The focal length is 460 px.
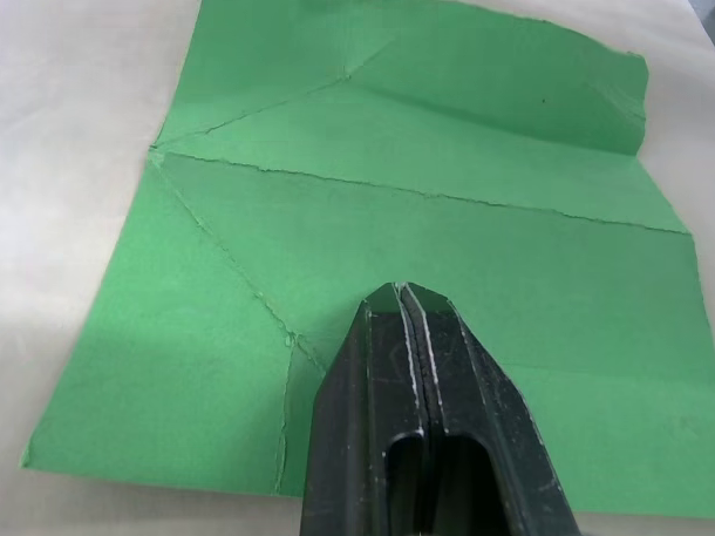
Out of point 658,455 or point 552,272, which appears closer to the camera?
point 658,455

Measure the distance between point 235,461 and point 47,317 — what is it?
0.047 meters

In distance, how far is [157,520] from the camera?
0.075 metres

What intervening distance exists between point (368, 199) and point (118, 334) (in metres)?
0.062

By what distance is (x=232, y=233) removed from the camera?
10.2 cm

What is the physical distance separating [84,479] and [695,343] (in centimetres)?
13.5

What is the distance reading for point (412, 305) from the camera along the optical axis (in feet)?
0.258

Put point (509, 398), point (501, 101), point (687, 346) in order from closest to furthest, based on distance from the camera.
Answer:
point (509, 398), point (687, 346), point (501, 101)

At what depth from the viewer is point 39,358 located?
0.085 meters

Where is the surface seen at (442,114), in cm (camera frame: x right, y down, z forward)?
(2.5, -4.5, 13.6)

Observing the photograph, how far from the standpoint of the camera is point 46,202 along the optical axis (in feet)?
0.343

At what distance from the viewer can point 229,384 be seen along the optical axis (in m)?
0.085

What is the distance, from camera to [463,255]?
111 millimetres

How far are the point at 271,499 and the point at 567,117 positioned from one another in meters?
0.135

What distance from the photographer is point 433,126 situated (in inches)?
5.20

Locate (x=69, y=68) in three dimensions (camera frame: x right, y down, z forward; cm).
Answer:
(-7.9, -5.5, 12.7)

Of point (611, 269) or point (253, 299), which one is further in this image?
point (611, 269)

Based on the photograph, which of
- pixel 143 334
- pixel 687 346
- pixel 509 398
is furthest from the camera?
pixel 687 346

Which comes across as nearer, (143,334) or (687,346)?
(143,334)

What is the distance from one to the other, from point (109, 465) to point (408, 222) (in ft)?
0.257

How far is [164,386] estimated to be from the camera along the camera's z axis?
84mm

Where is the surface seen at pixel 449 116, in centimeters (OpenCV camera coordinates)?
(2.7, -4.5, 13.7)

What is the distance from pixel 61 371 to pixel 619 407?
0.113m
